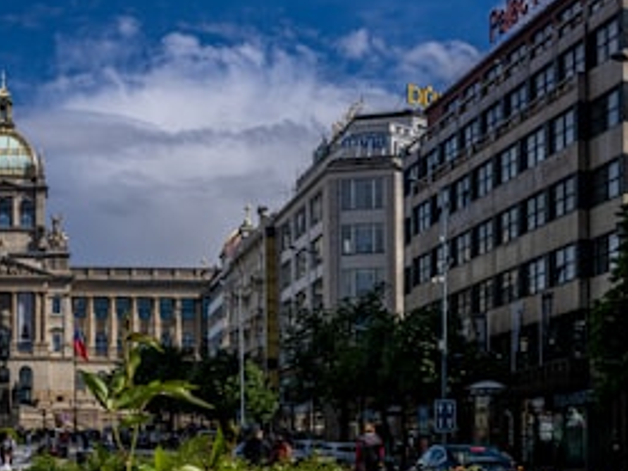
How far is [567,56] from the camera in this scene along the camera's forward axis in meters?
77.8

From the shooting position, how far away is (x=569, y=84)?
247ft

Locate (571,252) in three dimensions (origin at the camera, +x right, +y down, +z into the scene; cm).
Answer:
(846, 55, 7570)

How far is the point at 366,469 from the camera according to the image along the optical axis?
41.8 m

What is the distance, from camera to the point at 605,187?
73263 mm

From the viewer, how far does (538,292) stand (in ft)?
262

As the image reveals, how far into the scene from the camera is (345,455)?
199 ft

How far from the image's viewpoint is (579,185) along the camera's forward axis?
74.9 metres

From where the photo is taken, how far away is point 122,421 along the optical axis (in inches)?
167

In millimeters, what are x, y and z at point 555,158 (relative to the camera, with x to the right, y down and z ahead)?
(8129, -2610, 77648)

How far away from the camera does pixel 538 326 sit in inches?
3164
